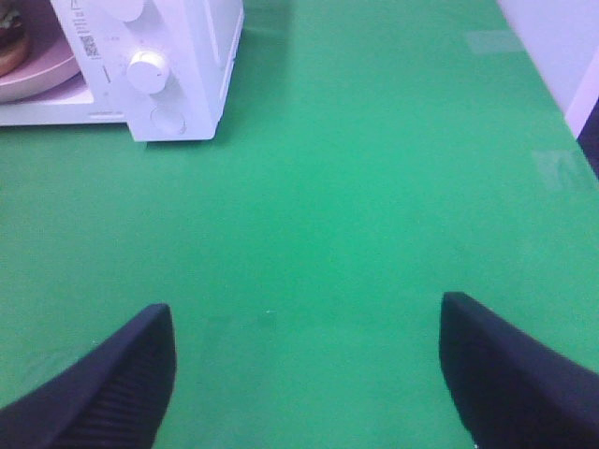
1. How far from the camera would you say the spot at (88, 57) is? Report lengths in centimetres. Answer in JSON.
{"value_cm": 44.8}
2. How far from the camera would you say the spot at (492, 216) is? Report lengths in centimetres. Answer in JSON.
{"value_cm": 45.5}
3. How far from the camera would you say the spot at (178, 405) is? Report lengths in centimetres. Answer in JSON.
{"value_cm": 35.6}
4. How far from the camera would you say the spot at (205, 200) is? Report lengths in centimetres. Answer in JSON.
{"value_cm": 48.5}
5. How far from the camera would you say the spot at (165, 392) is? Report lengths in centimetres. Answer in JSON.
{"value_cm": 10.9}
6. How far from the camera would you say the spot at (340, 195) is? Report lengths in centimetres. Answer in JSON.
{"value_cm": 48.1}
